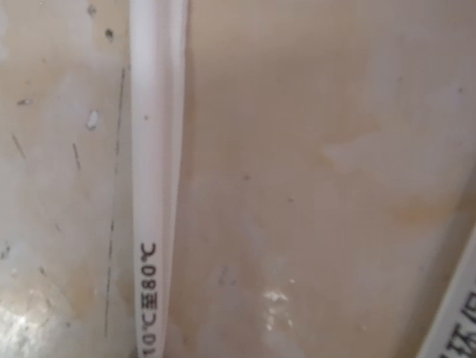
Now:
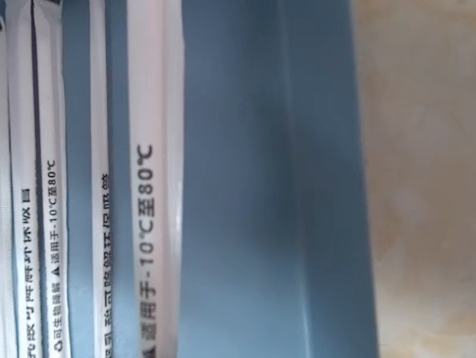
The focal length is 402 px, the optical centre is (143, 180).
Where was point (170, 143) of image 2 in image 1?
moved
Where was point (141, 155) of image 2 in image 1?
moved
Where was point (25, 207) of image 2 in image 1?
out of view
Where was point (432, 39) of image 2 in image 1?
out of view
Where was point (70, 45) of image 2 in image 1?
out of view
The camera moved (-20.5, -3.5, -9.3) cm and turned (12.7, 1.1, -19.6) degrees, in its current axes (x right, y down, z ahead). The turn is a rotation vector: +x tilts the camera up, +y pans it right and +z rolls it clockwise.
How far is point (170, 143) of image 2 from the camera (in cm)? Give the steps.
In image 1: it moved, so can't triangulate
Estimated depth ≈ 9.9 cm
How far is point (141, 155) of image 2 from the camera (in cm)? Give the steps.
In image 1: it moved, so can't triangulate
Estimated depth ≈ 9.7 cm
